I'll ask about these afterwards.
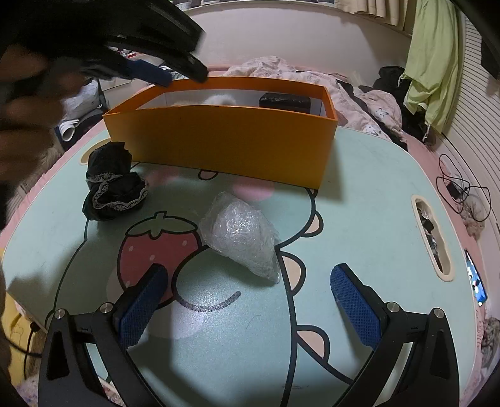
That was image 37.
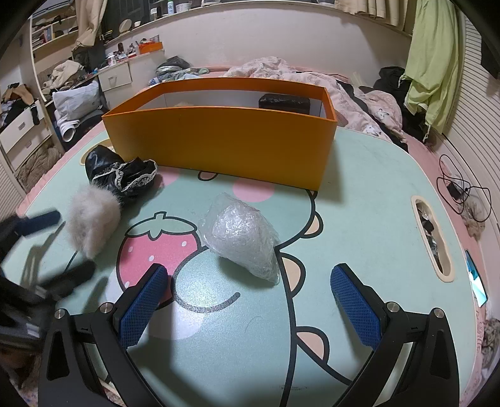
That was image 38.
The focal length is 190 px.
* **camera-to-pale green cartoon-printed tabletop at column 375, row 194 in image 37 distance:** 15.8cm
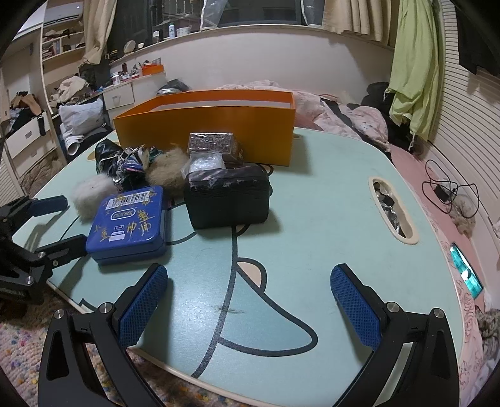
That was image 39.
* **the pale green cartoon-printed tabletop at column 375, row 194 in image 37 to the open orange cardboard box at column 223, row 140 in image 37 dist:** 14.6cm
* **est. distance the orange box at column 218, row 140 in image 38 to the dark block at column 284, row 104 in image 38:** 9.5cm
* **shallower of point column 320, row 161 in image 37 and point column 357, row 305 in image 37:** Point column 357, row 305 in image 37
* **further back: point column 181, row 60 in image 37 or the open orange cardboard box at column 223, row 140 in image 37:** The open orange cardboard box at column 223, row 140 in image 37
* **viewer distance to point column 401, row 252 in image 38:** 11.7cm
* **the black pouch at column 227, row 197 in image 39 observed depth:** 12.7cm
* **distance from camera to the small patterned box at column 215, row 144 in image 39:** 15.6cm
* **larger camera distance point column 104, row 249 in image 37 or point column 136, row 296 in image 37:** Point column 104, row 249 in image 37
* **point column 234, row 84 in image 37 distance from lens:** 21.9cm
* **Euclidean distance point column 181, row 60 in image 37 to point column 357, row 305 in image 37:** 17.6cm
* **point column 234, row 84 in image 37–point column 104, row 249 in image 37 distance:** 23.4cm
